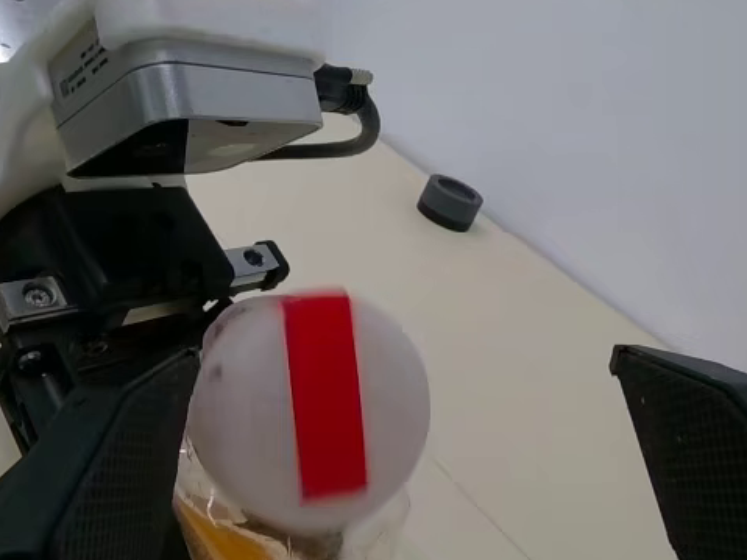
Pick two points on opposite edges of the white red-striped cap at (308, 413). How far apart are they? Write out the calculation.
Actual size ≈ 4.4 cm
Edge pixels: (308, 294), (308, 531)
Size in the image = 531 - 294 = 237 px
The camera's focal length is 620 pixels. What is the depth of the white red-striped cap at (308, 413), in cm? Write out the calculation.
Distance from the camera = focal length · actual size / size in the image = 620 · 4.4 / 237 = 11.5 cm
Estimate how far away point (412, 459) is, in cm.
11.9
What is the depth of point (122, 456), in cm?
7.1
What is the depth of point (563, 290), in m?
0.601
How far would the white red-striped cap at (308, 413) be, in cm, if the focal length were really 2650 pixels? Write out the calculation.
Distance from the camera = focal length · actual size / size in the image = 2650 · 4.4 / 237 = 49.2 cm
